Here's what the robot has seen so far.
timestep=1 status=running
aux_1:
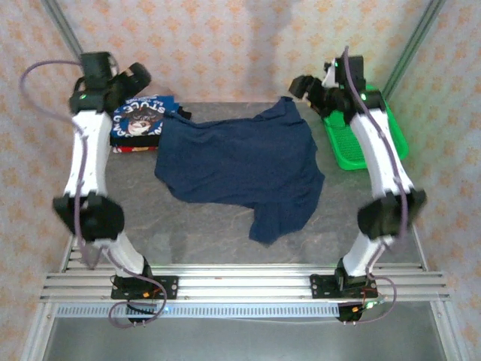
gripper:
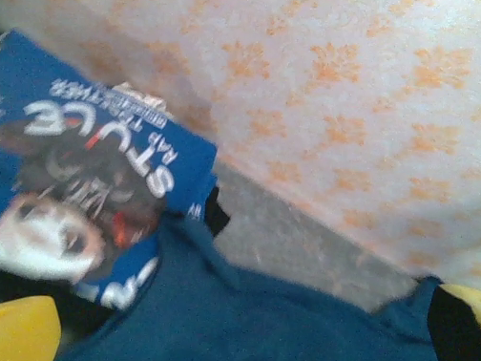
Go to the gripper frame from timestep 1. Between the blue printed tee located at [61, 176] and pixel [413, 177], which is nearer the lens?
Depth-wise, of pixel [413, 177] and the blue printed tee located at [61, 176], the nearer is the blue printed tee located at [61, 176].
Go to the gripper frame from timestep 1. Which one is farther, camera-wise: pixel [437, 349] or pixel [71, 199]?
From the camera's viewpoint, the farther of pixel [437, 349] and pixel [71, 199] is pixel [71, 199].
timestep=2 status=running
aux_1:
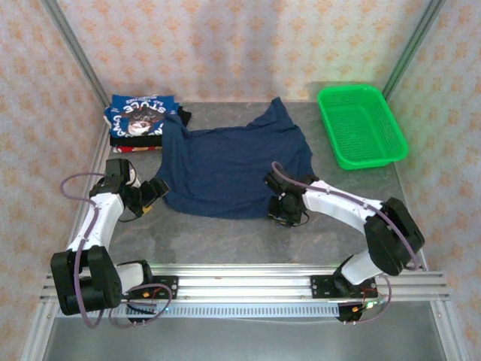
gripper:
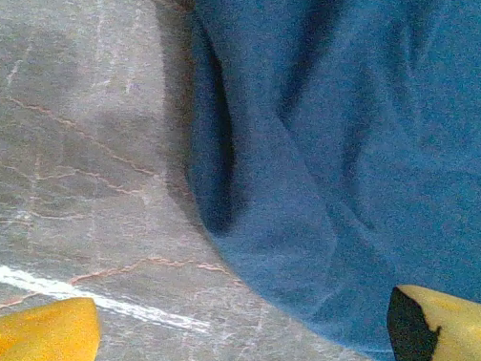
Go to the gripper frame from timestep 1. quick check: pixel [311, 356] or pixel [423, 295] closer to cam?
The nearer to the camera, of pixel [311, 356] and pixel [423, 295], is pixel [311, 356].
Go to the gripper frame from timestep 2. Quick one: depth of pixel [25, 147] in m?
The image puts pixel [25, 147] at a depth of 0.132 m.
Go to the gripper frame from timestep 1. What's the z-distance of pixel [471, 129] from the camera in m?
Relative to the camera, pixel [471, 129] sits at a depth of 0.383 m.
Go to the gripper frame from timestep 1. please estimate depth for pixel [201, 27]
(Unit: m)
The depth of pixel [201, 27] is 0.377 m.
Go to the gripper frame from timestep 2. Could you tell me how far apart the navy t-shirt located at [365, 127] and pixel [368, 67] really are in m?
Measured point to point, the navy t-shirt located at [365, 127] and pixel [368, 67] are 0.032 m apart.
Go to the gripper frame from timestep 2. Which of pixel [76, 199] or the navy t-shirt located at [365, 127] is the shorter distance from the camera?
Between pixel [76, 199] and the navy t-shirt located at [365, 127], the one that comes first in depth is pixel [76, 199].
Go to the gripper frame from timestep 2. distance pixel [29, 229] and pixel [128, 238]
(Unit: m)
Going straight from pixel [29, 229] to pixel [128, 238] covers 0.038 m.
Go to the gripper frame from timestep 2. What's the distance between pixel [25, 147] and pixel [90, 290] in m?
The estimated distance from pixel [90, 290] to pixel [25, 147] is 0.065 m.
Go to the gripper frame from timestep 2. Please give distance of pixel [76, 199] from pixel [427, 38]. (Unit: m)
In the real scene, pixel [76, 199] and pixel [427, 38] are separated by 0.194 m, point to point.
